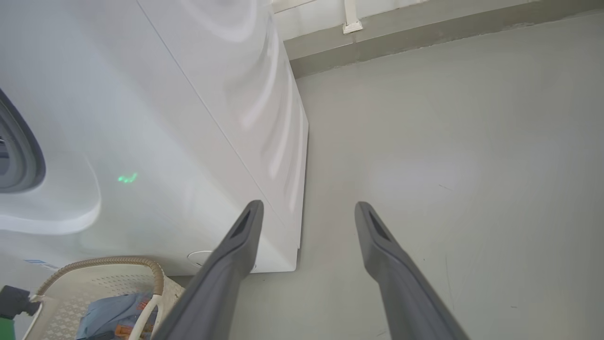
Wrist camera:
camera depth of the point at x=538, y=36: 25.0 in
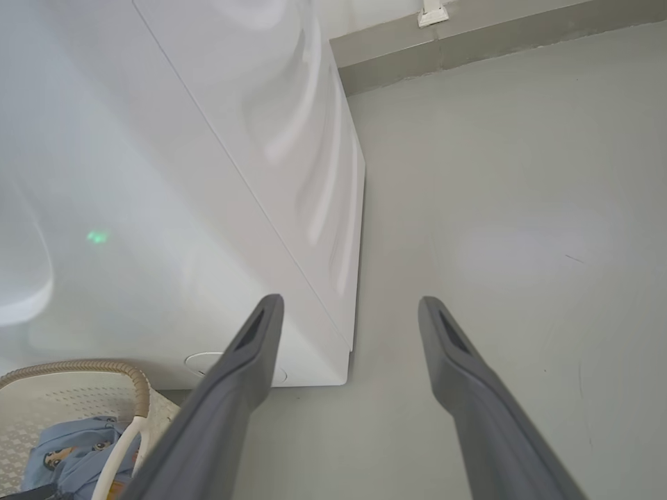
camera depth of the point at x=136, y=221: 7.4 in
